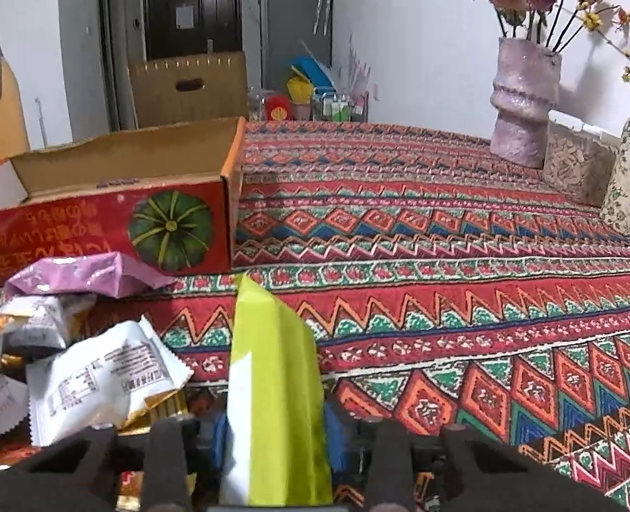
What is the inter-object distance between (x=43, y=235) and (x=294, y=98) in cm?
267.7

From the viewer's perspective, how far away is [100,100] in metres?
2.885

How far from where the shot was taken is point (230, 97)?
1.194m

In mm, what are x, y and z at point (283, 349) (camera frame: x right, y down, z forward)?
(-11, 33, 131)

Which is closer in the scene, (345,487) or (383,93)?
(345,487)

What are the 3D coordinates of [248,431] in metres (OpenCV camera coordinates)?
(-0.019, 0.050, 0.100)

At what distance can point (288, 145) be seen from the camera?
0.584 m

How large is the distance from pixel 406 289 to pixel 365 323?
0.168 ft

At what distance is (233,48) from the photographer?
4267mm

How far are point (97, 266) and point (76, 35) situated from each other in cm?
324.2

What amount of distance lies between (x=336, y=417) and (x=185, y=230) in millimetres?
174

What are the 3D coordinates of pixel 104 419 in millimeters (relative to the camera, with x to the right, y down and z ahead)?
(-89, 68, 134)

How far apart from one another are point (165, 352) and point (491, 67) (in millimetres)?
1084

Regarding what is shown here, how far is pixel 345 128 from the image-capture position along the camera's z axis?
0.718 meters

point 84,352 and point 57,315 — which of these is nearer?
point 84,352

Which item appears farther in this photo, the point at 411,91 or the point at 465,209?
the point at 411,91

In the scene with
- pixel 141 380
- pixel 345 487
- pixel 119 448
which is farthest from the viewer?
pixel 141 380

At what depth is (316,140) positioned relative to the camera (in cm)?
61.7

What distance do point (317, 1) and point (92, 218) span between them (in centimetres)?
314.9

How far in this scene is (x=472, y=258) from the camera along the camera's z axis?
0.992 feet

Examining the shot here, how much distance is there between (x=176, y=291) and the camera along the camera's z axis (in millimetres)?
242

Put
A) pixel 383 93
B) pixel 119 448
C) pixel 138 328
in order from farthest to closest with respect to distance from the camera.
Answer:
pixel 383 93 > pixel 138 328 > pixel 119 448

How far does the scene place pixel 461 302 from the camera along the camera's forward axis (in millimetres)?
248
